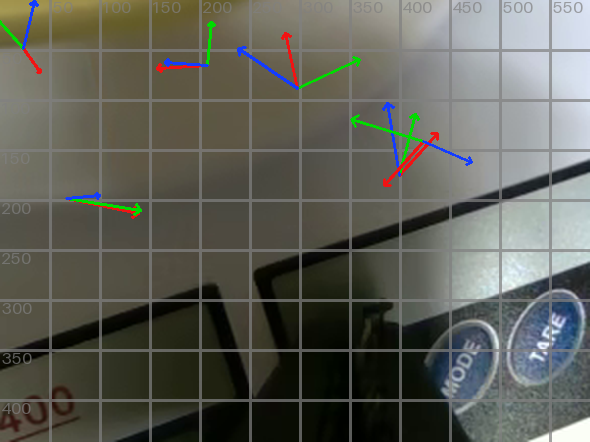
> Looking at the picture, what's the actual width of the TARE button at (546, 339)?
15 millimeters
